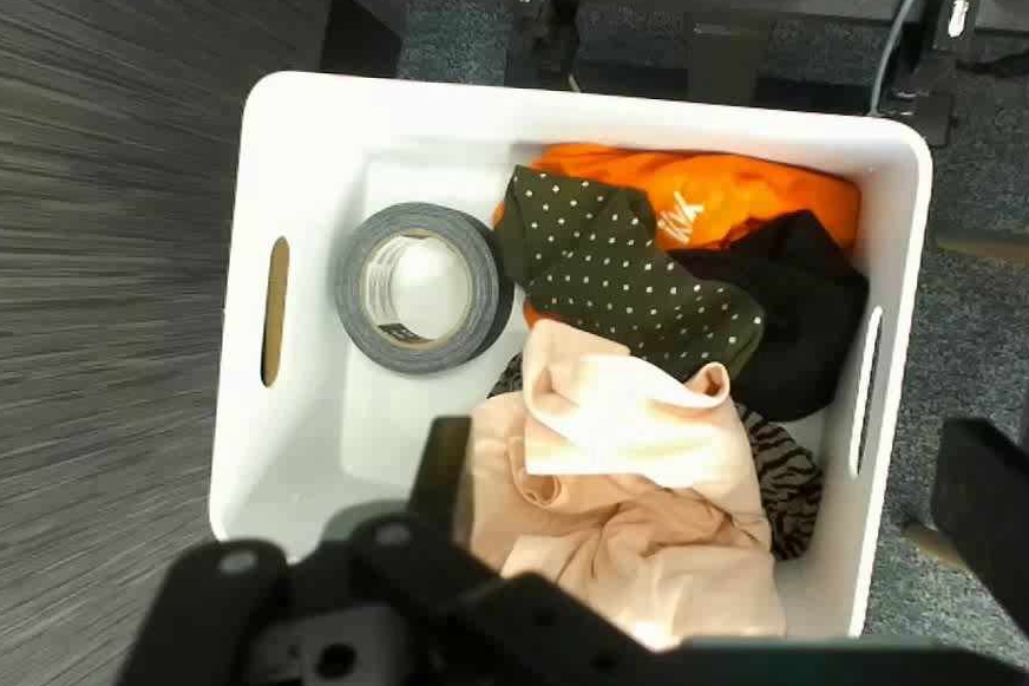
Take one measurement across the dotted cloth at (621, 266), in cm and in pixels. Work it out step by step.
Real size ~ 19.0 cm
Opposite edges: (504, 209), (761, 334)
Size in the image = sqrt((761 - 504)**2 + (334 - 209)**2) = 286 px
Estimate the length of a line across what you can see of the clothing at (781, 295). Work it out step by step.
Real size ~ 12.1 cm
Opposite edges: (753, 233), (829, 401)
Size in the image = sqrt((829 - 753)**2 + (401 - 233)**2) = 184 px
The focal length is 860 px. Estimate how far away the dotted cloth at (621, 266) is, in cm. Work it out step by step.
Distance = focal length * real size / size in the image = 860 * 19.0 / 286 = 57.1 cm
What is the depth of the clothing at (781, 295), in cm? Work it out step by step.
Distance = focal length * real size / size in the image = 860 * 12.1 / 184 = 56.6 cm
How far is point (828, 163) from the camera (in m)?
0.522
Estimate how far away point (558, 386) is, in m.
0.534
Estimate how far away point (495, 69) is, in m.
1.335
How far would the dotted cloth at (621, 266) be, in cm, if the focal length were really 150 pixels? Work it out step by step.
Distance = focal length * real size / size in the image = 150 * 19.0 / 286 = 10.0 cm
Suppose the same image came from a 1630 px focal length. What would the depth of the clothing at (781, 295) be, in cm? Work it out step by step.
Distance = focal length * real size / size in the image = 1630 * 12.1 / 184 = 107.2 cm
